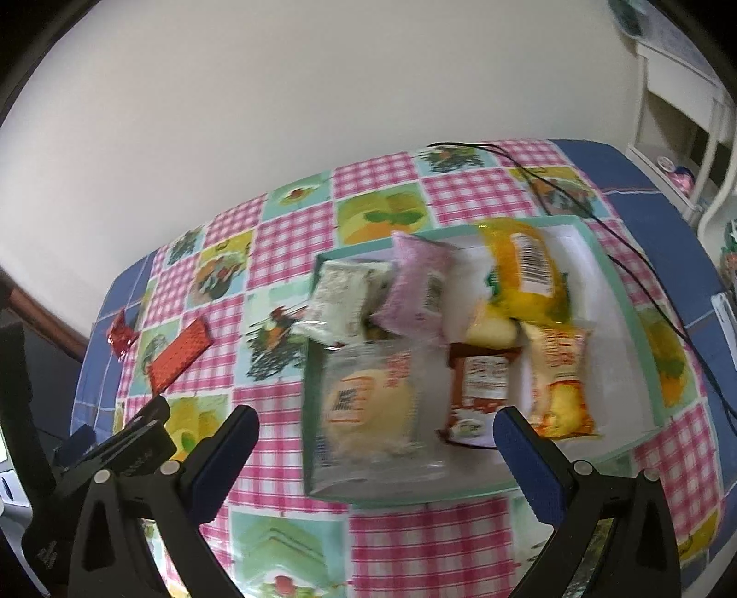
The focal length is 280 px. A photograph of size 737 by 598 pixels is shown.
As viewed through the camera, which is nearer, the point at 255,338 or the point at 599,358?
the point at 599,358

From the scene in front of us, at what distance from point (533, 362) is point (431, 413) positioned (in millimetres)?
88

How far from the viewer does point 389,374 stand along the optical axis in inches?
6.21

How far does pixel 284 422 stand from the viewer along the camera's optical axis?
0.783ft

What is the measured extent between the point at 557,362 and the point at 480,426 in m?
0.07

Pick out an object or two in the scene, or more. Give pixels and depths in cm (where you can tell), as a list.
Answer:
- teal-rimmed white tray (617,299)
- wrapper (121,338)
- packet (180,359): 29.9 cm
- black cable (576,203)
- white shelf (677,120)

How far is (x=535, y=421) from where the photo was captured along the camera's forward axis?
0.17 metres

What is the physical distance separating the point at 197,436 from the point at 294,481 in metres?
0.13

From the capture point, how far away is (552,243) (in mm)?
250

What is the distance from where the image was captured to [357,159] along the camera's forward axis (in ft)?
1.34

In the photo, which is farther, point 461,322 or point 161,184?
point 161,184

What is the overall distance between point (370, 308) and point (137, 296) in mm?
532

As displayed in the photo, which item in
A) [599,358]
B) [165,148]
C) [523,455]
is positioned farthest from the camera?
[165,148]

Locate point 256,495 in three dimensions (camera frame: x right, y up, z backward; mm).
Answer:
(-107, -156, -208)

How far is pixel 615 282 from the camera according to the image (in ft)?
0.63

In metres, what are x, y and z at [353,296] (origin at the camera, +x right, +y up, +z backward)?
(-0.016, 0.022, -0.229)

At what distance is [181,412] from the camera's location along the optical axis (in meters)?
0.27

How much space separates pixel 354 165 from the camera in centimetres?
39.9
